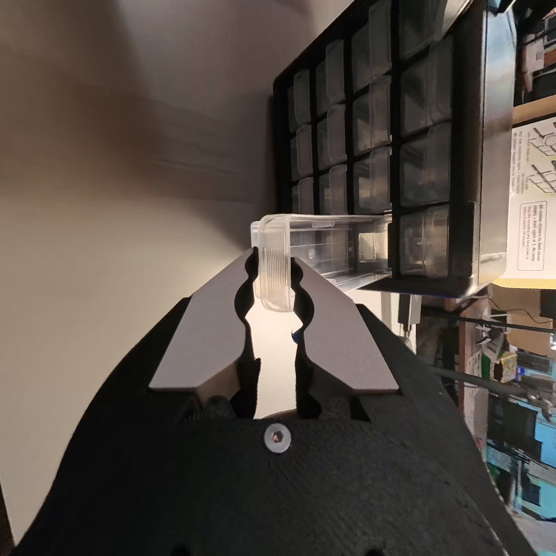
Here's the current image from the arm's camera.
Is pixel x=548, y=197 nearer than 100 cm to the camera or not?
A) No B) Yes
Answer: B
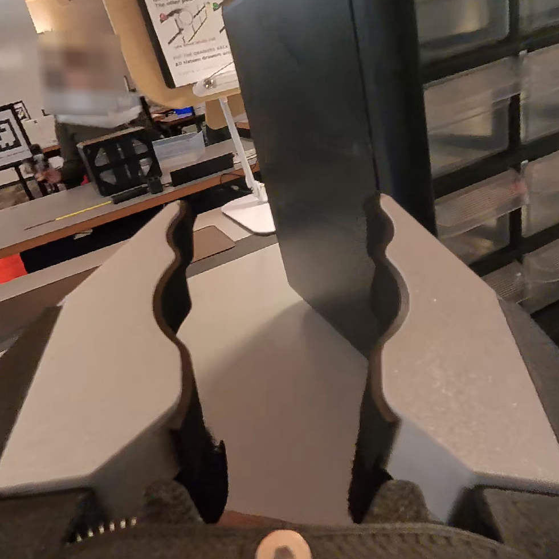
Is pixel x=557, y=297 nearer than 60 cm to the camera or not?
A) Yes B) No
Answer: A
